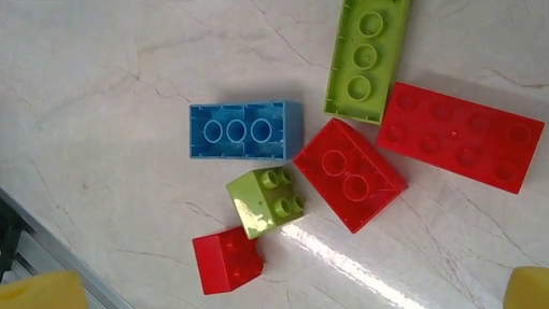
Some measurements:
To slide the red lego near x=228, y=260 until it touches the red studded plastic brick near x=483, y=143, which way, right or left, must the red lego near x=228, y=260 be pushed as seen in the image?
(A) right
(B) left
(A) right
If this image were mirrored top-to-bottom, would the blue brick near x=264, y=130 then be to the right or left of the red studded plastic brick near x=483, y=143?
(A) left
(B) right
(A) left
